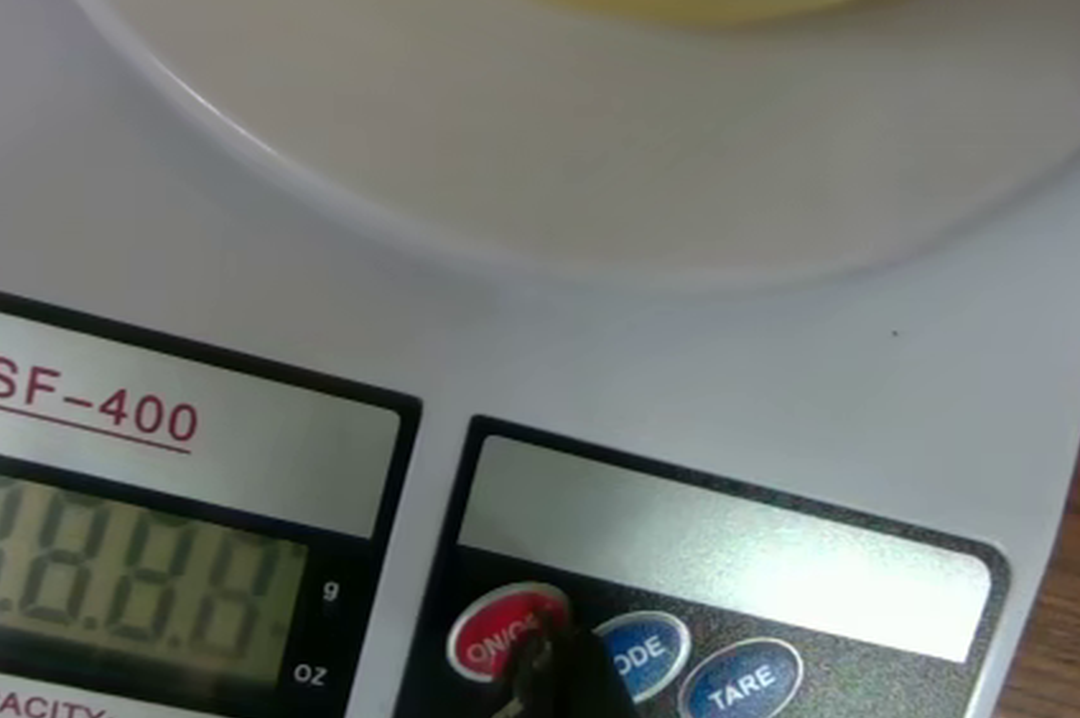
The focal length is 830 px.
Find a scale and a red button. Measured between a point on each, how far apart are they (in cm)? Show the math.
Scale: at (207, 457), depth ≈ 9.1 cm
Red button: at (490, 625), depth ≈ 9.6 cm
Offset across the image ≈ 3.7 cm
Depth offset = 9.6 − 9.1 = 0.5 cm
Distance = √(offset across the image² + depth offset²) = √(3.7² + 0.5²) = 3.7 cm
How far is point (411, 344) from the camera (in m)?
0.091
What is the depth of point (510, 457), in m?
0.094
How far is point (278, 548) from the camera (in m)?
0.093
